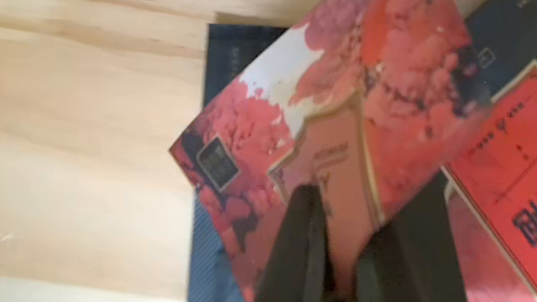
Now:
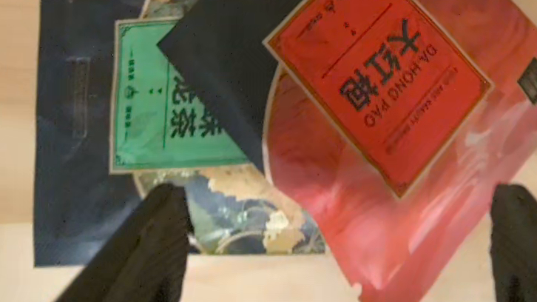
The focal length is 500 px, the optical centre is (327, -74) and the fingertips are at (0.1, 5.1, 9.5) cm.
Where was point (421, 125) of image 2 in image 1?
out of view
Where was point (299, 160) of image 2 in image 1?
[468, 290]
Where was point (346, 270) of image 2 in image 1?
out of view
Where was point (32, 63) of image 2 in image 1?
[193, 139]
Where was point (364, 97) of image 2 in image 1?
out of view
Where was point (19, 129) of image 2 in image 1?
[177, 204]
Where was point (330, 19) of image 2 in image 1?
[502, 140]
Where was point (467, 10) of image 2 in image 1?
out of view
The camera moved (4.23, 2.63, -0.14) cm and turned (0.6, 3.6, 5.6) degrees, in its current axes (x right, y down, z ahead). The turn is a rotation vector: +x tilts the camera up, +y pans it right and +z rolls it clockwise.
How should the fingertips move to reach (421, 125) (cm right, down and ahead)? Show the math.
In image 1: out of view, so can't triangulate
Depth ≈ 12.9 cm
Right of the camera ≈ 2.4 cm
Down from the camera ≈ 4.8 cm
From the fingertips = (right, down, depth) - fingertips = (2.4, 4.8, 12.9) - (0.1, 5.1, 9.5) = (2.3, -0.3, 3.4) cm
Between the fingers? no
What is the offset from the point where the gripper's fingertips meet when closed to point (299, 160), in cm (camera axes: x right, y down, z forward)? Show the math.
In image 1: (468, 290)
Lens distortion: small
With the camera's turn undone = (468, 290) rotated by (-0.6, -3.6, -5.6) degrees = (470, 278)
Disparity in x = 470 - 299 = 171 px
Pixels from centre = 470 - 327 = 143 px
Depth = (focal length × move right - pixels from centre × move ahead) / disparity = (500 × 4.23 - 143 × (-0.14)) / 171 = (2115 - (-20.02)) / 171 = 2135.02 / 171 = 12.5 cm
Right of the camera ≈ -0.7 cm
Down from the camera ≈ 5.5 cm
From the fingertips = (right, down, depth) - fingertips = (-0.7, 5.5, 12.5) - (0.1, 5.1, 9.5) = (-0.8, 0.4, 3.0) cm
Between the fingers? no
